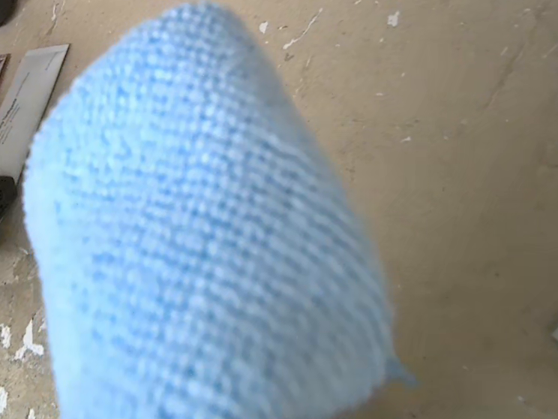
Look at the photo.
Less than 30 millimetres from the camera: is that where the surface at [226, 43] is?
nope

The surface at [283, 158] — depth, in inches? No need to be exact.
Roughly 3 inches.

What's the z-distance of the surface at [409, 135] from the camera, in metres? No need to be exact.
I'd estimate 0.27 metres.

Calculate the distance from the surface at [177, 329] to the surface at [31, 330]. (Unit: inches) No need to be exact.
Around 11 inches, point to point.

